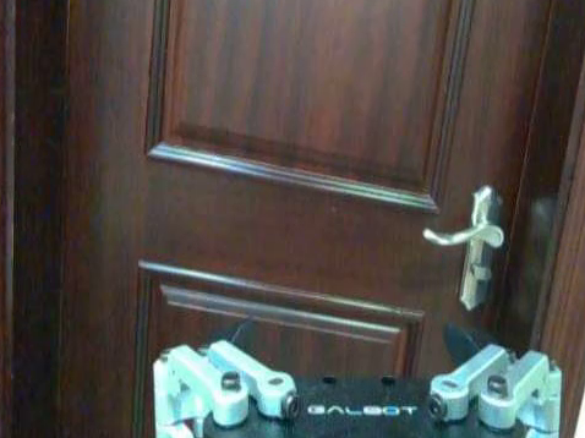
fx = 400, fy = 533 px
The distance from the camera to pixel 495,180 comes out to 22 inches.
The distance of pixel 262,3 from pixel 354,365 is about 16 inches.
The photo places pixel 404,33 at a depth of 21 inches.
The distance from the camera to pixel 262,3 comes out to 21 inches.
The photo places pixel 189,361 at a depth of 6 inches.
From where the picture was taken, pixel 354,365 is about 24 inches away.
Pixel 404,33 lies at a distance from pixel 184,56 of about 12 inches.
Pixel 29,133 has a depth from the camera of 20 inches.
